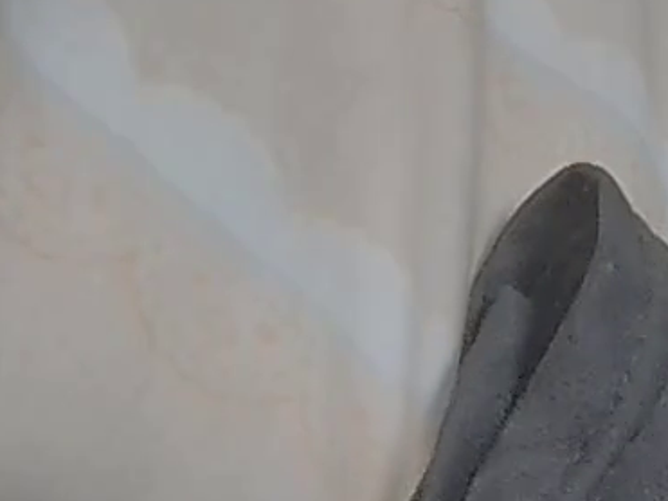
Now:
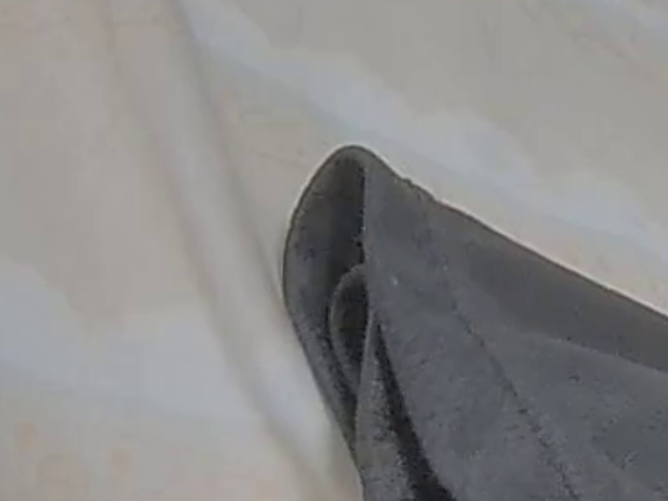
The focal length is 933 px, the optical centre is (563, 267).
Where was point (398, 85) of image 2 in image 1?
[654, 105]
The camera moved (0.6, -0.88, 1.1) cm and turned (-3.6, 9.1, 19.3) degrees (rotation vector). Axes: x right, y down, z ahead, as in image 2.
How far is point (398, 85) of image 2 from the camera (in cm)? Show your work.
In image 1: (654, 105)
Lens distortion: small
Corrected for the turn = (654, 105) rotated by (3.6, -9.1, -19.3) degrees = (439, 48)
Shift in x = 439 - 398 = 41 px
Pixels from centre = 439 - 563 = -124 px
Depth = (focal length * move right - pixels from centre * move ahead) / shift = (933 * 0.6 - (-124) * 1.1) / 41 = (559.8 - (-136.4)) / 41 = 696.2 / 41 = 17.0 cm
